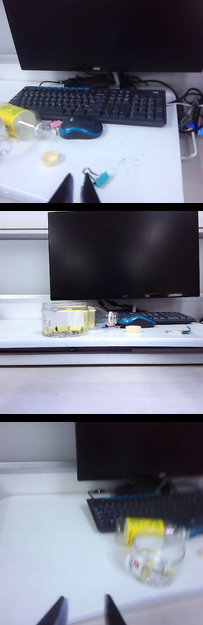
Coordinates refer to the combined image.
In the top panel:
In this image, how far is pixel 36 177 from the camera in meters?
0.332

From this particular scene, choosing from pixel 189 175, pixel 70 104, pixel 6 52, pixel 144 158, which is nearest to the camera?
pixel 144 158

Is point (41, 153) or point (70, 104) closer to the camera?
point (41, 153)

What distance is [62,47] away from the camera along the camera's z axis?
553 millimetres

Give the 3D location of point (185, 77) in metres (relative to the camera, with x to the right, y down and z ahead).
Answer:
(0.257, -0.072, 0.600)

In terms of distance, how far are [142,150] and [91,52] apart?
301 millimetres

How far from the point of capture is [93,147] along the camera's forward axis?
38.9cm

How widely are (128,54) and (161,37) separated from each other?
8.8cm

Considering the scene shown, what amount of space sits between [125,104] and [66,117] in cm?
15.2

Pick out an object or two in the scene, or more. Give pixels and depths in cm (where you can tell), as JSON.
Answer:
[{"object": "teal-blue clip", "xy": [97, 177], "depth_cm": 32.2}, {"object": "narrow clear bottle", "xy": [17, 121]}]

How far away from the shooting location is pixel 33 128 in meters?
0.405

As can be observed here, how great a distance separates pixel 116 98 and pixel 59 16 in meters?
0.267

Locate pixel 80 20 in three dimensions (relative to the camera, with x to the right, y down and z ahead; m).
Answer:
(-0.053, -0.211, 0.499)

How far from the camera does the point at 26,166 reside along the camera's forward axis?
14.15 inches

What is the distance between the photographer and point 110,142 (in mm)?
401

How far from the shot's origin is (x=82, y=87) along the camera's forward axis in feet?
1.957

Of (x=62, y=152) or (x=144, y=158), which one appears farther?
(x=62, y=152)

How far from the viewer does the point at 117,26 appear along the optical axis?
0.480 meters
